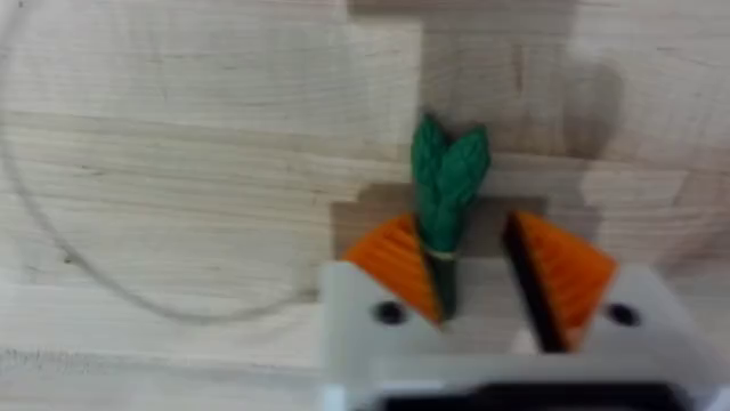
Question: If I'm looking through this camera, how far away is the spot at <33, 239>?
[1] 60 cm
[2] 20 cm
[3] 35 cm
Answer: [2] 20 cm

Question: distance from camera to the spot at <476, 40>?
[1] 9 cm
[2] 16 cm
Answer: [2] 16 cm

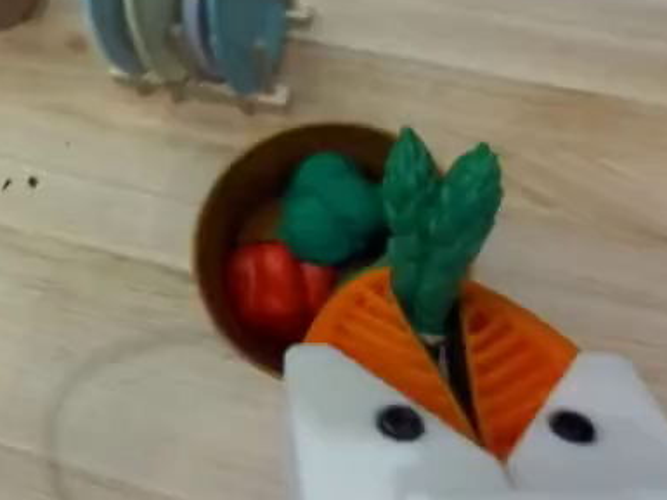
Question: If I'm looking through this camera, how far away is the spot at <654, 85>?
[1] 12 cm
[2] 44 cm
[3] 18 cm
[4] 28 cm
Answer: [2] 44 cm

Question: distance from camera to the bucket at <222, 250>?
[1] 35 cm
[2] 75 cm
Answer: [1] 35 cm

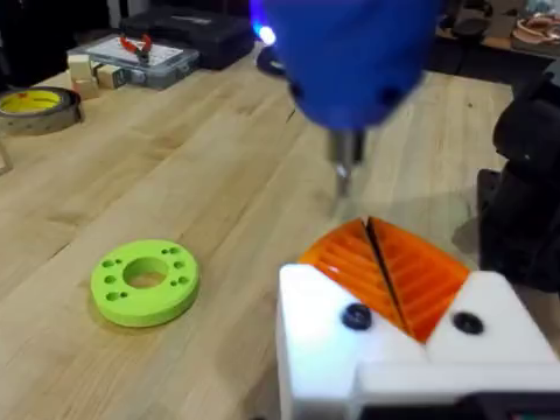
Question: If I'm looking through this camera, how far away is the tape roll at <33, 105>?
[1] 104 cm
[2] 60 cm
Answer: [2] 60 cm

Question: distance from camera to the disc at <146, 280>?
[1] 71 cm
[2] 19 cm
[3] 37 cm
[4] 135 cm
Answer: [3] 37 cm

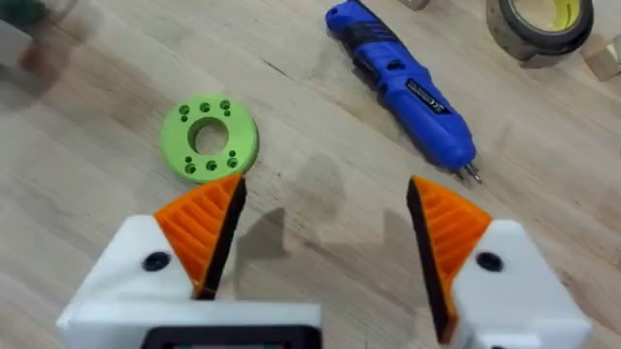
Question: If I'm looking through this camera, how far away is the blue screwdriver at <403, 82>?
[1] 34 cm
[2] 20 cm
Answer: [1] 34 cm

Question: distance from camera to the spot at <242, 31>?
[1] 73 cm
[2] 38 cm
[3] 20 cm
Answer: [2] 38 cm

